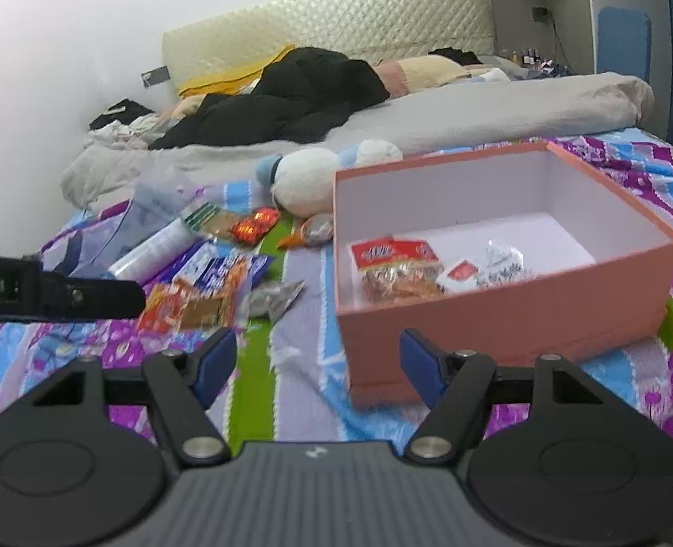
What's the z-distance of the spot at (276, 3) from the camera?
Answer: 1.65 m
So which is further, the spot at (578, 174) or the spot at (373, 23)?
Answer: the spot at (373, 23)
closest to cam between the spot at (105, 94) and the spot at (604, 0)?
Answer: the spot at (604, 0)
